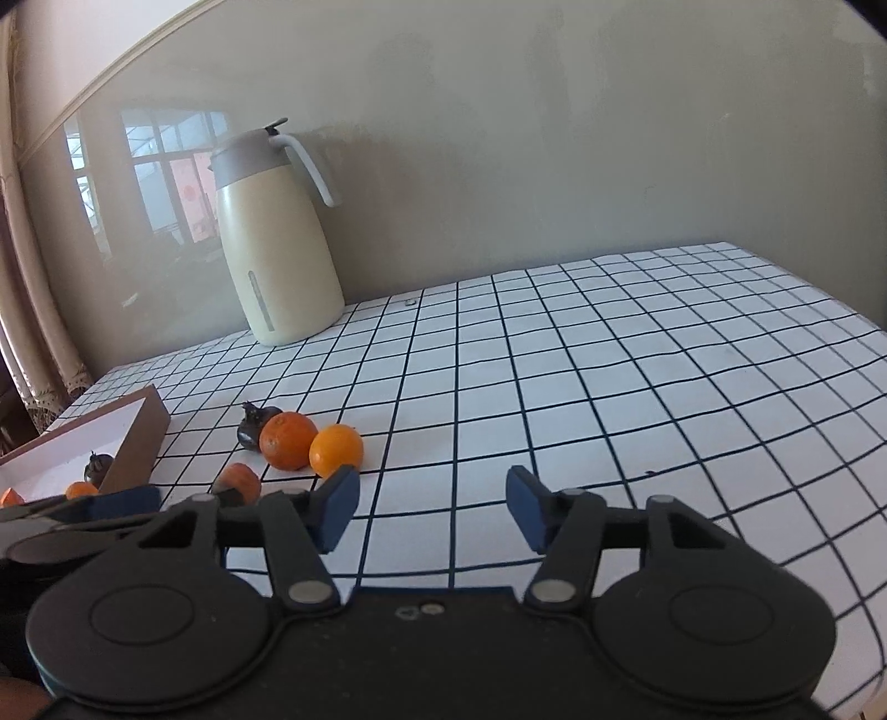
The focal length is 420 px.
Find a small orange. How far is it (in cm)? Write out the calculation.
Location: (337, 446)
Edge pixels: (309, 457), (362, 441)
Size in the image = sqrt((362 - 309)^2 + (457 - 441)^2) = 55 px
Real size: about 3.5 cm
Depth = focal length * real size / size in the image = 420 * 3.5 / 55 = 26.7 cm
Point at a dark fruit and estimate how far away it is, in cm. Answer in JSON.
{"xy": [254, 421], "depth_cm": 30.0}
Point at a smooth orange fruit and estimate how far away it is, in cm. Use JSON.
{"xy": [284, 441], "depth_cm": 26.3}
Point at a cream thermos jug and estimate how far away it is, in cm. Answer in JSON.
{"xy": [278, 258], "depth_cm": 44.9}
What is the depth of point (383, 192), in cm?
51.6
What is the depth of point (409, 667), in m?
0.043
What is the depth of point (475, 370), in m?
0.341
